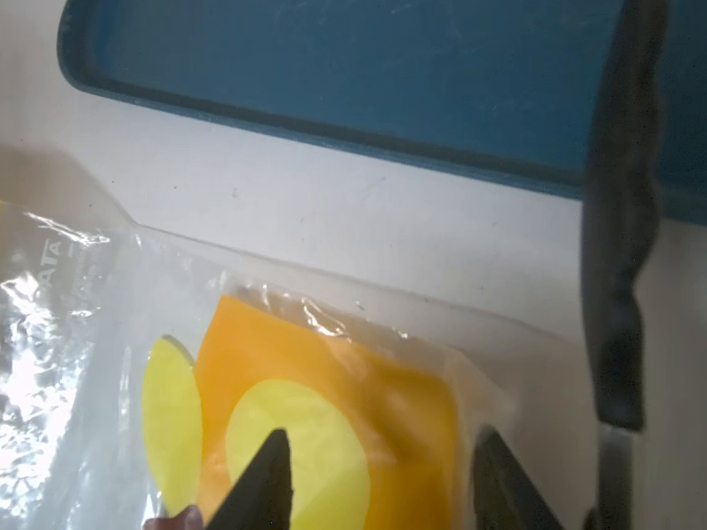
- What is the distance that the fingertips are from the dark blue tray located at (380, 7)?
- 4.9 in.
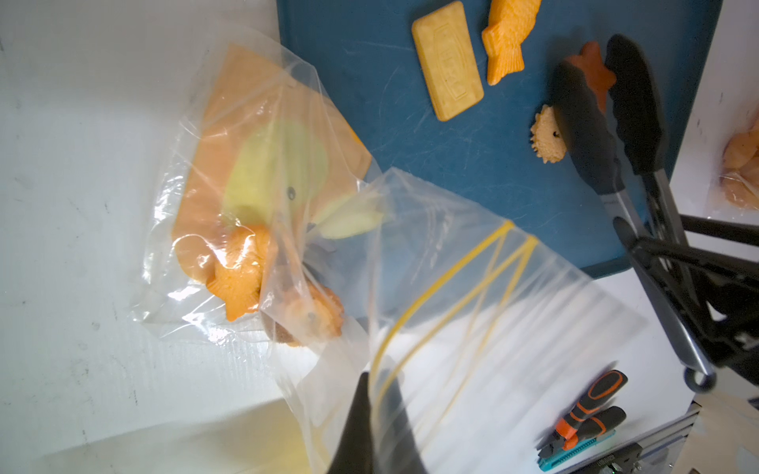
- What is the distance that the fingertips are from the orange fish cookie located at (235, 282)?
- 4.0 in.
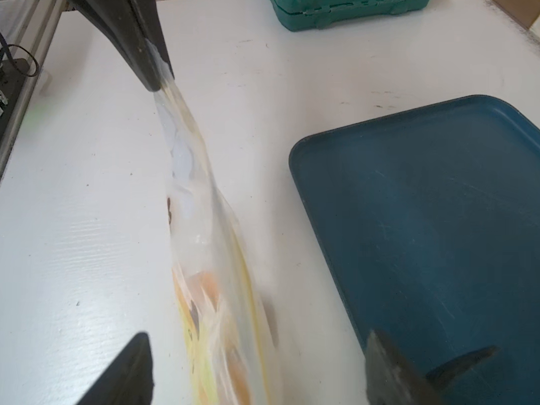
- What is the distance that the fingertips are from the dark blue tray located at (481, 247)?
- 10.6 in.
